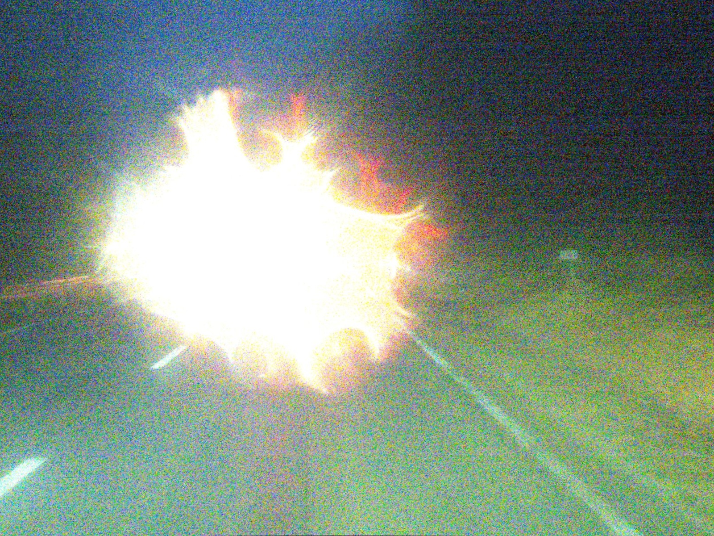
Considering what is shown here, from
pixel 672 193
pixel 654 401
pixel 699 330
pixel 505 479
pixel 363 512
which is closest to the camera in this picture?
pixel 363 512

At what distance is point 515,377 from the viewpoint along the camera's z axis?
16278 millimetres

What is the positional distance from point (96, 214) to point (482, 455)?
50.8 m

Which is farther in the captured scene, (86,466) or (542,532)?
(86,466)

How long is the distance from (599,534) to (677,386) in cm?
561

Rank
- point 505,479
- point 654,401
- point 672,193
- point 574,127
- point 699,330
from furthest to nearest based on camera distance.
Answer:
point 574,127, point 672,193, point 699,330, point 654,401, point 505,479

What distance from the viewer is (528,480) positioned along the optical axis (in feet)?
33.5

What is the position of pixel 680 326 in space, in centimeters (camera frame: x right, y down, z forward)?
(367, 66, 1740)

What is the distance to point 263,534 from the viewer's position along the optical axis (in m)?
8.22

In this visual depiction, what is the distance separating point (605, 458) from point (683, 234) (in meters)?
19.6

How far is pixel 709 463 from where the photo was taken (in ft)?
33.0

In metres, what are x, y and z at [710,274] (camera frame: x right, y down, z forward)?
(5.64, 0.10, 24.48)

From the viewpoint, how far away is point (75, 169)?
197 feet

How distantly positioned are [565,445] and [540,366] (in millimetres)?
5854

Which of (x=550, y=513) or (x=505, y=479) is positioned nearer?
(x=550, y=513)

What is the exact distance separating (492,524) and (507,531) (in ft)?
0.77

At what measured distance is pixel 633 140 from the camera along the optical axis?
35940 mm

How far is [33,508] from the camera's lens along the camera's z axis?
9.28 metres

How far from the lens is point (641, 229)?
98.4 ft

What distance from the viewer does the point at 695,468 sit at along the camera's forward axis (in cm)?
965

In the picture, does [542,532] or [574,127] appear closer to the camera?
[542,532]

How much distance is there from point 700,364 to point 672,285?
10009 millimetres

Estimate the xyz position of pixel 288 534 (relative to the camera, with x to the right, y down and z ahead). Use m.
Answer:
(-0.37, 1.43, 8.26)
